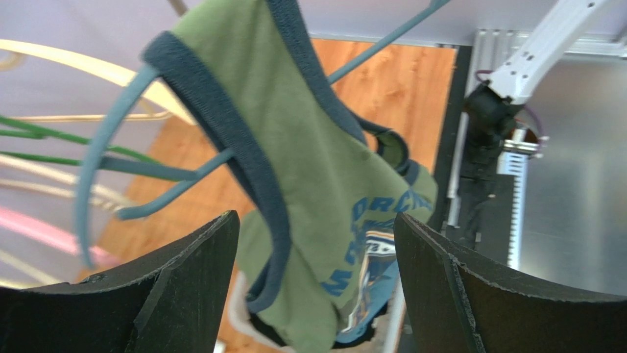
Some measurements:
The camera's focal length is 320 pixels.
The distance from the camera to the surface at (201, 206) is 72.9 centimeters.
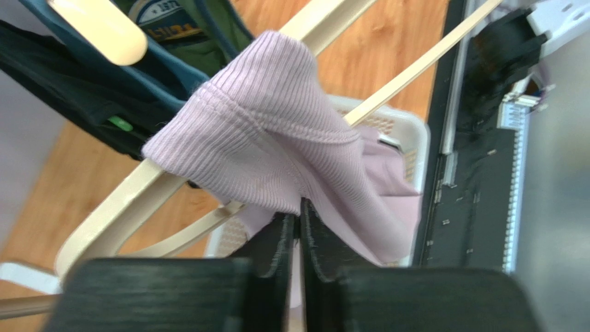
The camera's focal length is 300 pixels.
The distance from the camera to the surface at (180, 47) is 51.9 centimeters.
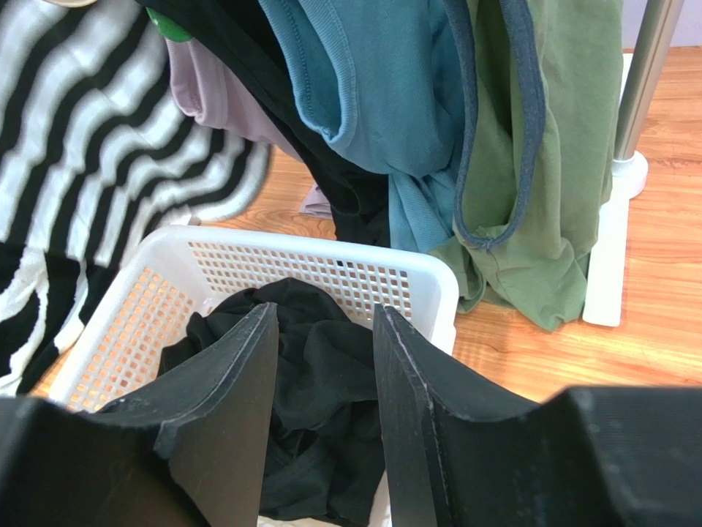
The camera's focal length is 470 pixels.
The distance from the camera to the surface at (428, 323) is 43.1 centimeters.
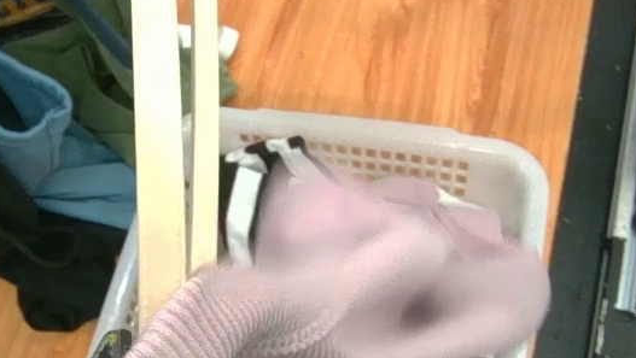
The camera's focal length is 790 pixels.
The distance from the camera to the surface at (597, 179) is 65.0 centimeters.
